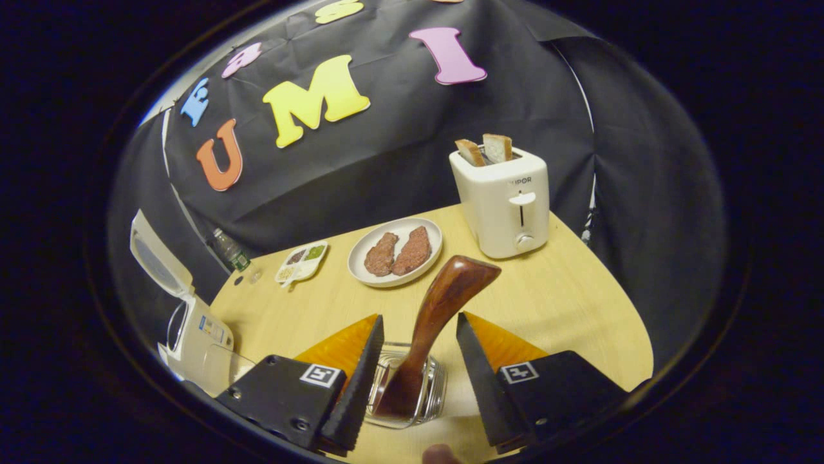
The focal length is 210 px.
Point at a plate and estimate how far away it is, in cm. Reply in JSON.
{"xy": [402, 226], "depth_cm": 49.1}
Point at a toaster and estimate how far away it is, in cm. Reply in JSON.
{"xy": [502, 187], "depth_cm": 23.9}
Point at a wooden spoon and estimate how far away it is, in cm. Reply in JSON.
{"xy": [447, 290], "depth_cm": 10.4}
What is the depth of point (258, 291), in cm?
46.4
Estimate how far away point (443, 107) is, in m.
0.494
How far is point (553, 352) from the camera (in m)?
0.159
